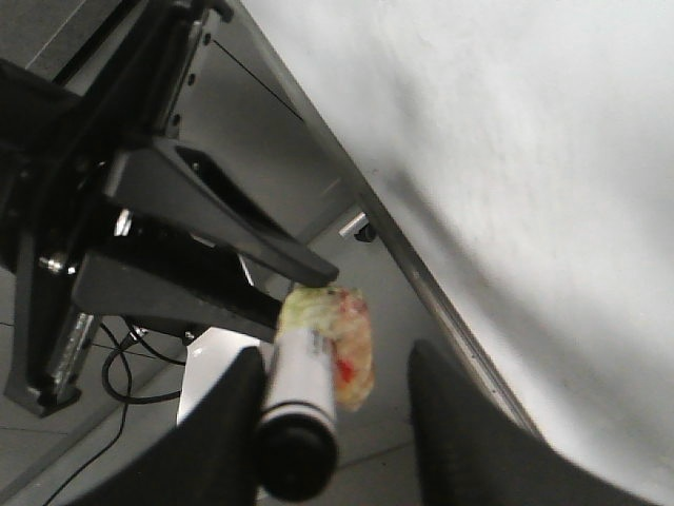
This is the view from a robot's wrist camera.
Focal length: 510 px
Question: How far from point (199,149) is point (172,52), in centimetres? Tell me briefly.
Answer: 3.1 cm

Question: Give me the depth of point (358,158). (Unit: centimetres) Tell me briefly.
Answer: The depth is 35.6 cm.

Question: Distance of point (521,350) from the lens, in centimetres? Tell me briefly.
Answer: 23.5 cm, roughly.

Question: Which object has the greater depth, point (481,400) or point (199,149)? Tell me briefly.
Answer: Point (199,149) is further.

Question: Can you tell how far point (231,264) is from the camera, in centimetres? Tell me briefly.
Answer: Point (231,264) sits about 19.6 cm away.

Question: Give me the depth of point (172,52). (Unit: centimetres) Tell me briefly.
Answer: Looks like 16.4 cm.

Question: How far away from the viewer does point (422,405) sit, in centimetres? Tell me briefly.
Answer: Point (422,405) sits about 10.3 cm away.

